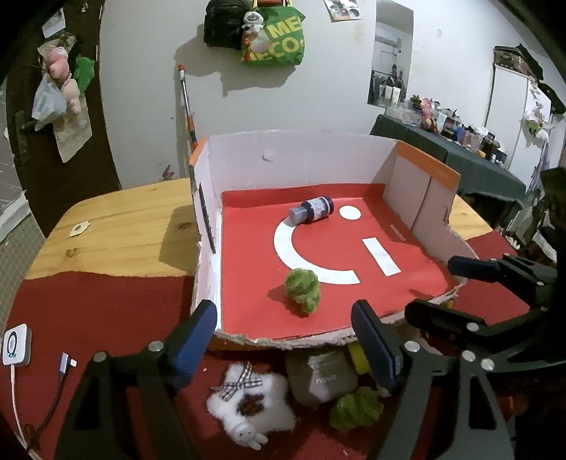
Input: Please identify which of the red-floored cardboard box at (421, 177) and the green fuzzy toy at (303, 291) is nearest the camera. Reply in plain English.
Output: The green fuzzy toy is closest.
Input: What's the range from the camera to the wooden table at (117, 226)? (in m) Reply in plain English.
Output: About 0.262 m from the camera.
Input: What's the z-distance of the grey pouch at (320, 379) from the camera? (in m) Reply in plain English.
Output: That's 0.121 m.
